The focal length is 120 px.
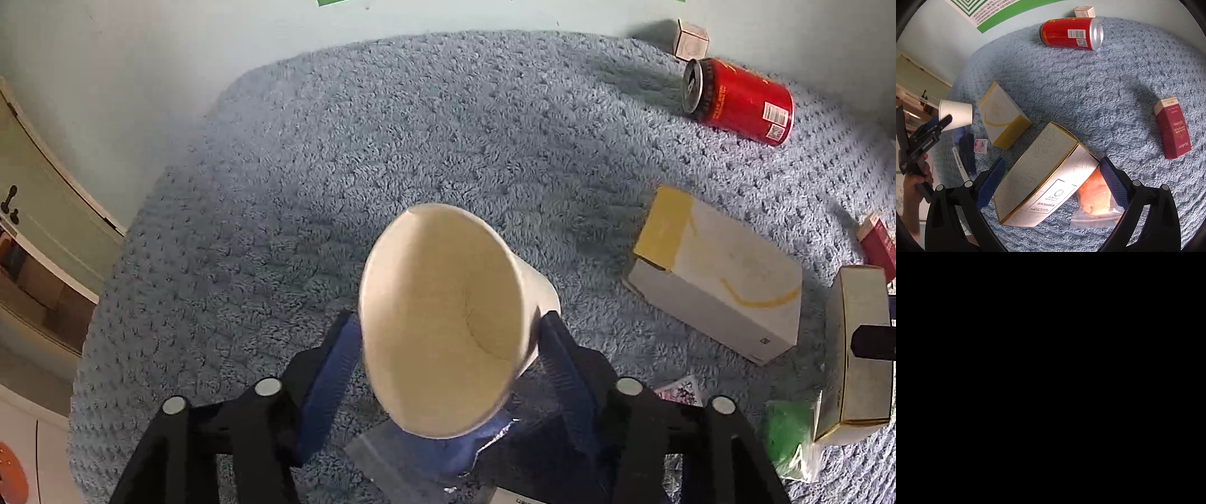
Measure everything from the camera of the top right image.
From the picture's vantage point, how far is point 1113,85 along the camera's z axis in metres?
0.15

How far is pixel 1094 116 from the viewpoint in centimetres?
15.0

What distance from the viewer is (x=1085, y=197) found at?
0.10 meters

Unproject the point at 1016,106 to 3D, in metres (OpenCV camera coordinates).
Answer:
(-0.055, -0.030, 0.173)

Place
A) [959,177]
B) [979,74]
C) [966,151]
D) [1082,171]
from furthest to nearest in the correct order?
[979,74], [959,177], [966,151], [1082,171]

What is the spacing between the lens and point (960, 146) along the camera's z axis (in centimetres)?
22.3

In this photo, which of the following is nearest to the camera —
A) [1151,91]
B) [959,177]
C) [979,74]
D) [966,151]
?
[1151,91]

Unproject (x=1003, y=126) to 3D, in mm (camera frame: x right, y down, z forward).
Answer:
(-69, 0, 159)

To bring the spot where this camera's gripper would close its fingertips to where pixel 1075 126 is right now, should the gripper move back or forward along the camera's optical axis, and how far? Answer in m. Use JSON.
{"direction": "forward", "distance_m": 0.028}

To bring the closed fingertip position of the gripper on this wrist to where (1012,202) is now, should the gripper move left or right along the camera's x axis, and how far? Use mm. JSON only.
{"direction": "left", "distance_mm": 37}

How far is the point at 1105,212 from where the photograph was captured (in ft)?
0.30

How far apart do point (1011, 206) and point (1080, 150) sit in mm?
78

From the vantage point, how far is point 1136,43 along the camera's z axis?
150 millimetres

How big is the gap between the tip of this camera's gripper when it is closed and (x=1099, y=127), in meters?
0.07

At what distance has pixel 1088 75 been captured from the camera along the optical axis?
175 mm

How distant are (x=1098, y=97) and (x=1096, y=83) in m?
0.03

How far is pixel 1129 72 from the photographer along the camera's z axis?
146mm

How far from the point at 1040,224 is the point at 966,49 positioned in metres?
0.89

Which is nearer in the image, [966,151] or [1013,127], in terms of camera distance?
[1013,127]

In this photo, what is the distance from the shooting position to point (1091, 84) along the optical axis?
168mm

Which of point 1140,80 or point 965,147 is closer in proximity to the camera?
point 1140,80

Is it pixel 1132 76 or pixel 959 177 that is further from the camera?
pixel 959 177

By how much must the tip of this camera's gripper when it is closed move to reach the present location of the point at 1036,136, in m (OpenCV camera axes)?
(-0.025, -0.023, 0.047)

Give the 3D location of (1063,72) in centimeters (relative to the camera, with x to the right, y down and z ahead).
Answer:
(1.9, -9.7, 19.8)

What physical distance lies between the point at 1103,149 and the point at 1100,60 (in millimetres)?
152

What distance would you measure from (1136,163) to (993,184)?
0.15 metres

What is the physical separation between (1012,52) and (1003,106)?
0.24m
